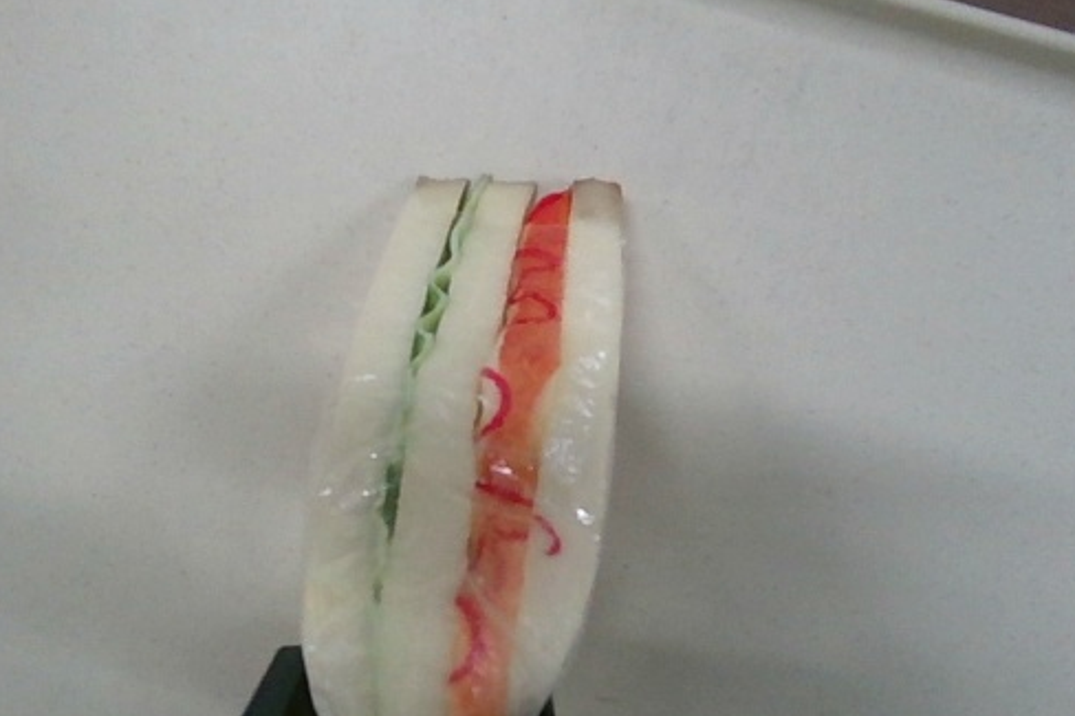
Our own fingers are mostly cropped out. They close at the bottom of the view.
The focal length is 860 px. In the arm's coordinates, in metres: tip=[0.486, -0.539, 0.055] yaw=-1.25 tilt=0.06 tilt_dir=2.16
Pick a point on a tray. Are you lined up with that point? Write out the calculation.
Tray: pixel (102, 131)
Where the gripper would land: (414, 690)
Error right in the image ≈ -0.076 m
Error up in the image ≈ 0.112 m
Image right, in the arm's axes = (cos(yaw), sin(yaw)) = (cos(-1.25), sin(-1.25)) = (0.315, -0.949)
Image up, in the arm's axes = (-sin(yaw), cos(yaw)) = (0.949, 0.315)
Move = error right · image right + error up · image up = -0.076 · (0.315, -0.949) + 0.112 · (0.949, 0.315) = (0.082, 0.107) m
Target = tip + move = (0.486, -0.539) + (0.082, 0.107) = (0.568, -0.432) m
Distance to move = √(0.082² + 0.107²) = 0.135 m
Lined up (within 0.02 m)? 0.135 ≥ 0.02, so no
